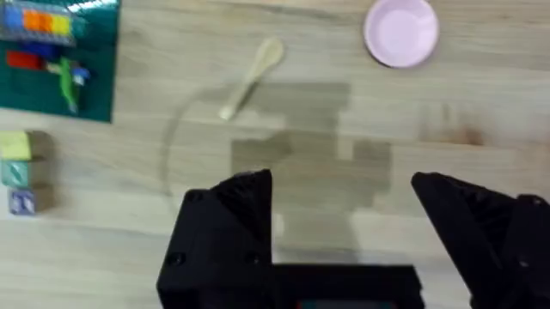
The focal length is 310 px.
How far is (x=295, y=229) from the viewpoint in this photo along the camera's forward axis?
15.00 inches

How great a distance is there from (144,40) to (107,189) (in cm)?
18.2

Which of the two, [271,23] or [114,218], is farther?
[114,218]

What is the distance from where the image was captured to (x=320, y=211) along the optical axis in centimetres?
37.8

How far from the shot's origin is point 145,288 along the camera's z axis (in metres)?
0.392

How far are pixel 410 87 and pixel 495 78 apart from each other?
0.320 feet

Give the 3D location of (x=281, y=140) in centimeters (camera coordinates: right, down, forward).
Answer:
(1.1, -2.0, 37.0)

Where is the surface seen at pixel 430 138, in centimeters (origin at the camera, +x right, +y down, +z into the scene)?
(18.6, -2.2, 36.7)

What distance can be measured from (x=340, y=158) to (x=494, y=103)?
0.188 m

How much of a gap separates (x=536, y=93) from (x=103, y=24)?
502mm

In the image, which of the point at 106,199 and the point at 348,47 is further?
the point at 106,199

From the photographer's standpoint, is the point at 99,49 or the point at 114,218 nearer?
the point at 99,49

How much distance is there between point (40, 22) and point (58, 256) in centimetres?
27.2

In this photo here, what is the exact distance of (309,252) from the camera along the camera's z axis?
38.4cm

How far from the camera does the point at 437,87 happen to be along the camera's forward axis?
361 mm

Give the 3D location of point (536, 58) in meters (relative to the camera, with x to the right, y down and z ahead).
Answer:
(0.301, -0.113, 0.356)

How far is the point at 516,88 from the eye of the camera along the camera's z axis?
14.17 inches

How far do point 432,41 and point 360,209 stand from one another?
0.676 feet

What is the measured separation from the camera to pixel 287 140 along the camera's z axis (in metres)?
0.370

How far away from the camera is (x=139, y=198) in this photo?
1.247ft

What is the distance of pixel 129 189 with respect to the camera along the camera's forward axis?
1.243 feet
